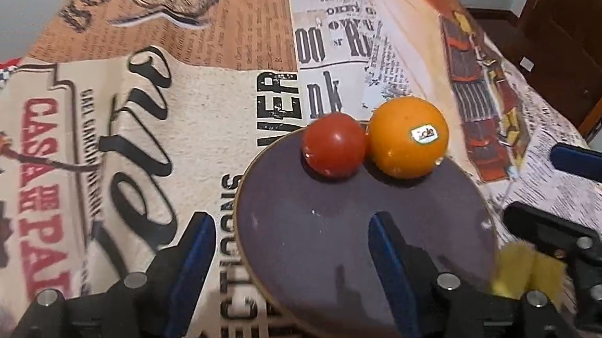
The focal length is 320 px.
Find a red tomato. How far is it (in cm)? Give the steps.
Location: (333, 144)
Edges: (333, 113), (333, 179)
Size in pixels = 179 − 113 = 66 px
True size ≈ 5.1 cm
Depth = focal length × true size ÷ size in pixels = 320 × 5.1 ÷ 66 = 24.7 cm
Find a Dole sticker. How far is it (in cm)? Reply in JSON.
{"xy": [425, 134], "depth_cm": 22.2}
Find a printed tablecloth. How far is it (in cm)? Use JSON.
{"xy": [85, 140], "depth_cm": 23.9}
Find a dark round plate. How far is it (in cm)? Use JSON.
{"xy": [345, 233], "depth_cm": 21.6}
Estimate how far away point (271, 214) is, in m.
0.213
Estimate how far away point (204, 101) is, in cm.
29.0
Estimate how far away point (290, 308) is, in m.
0.158
